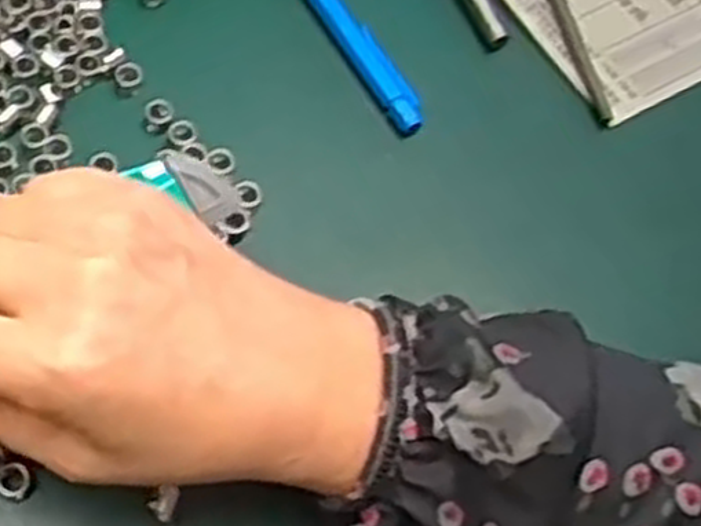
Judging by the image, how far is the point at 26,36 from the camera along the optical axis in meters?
0.403

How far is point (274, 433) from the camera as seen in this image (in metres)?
0.286

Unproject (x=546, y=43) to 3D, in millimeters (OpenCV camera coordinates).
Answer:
(76, -89, 458)

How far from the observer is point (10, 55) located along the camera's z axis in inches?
15.62

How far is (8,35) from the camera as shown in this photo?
15.77 inches

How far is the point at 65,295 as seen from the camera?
0.865 feet

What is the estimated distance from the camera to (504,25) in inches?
17.93

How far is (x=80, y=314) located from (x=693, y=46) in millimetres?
311

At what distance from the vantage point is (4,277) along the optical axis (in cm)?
27.0

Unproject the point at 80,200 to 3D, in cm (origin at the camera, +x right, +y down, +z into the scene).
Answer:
(-7.3, -1.6, 28.7)

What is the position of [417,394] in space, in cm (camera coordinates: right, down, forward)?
(1.6, 3.4, 30.6)

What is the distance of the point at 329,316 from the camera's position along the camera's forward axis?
31.8 centimetres

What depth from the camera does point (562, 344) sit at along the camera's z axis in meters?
0.332
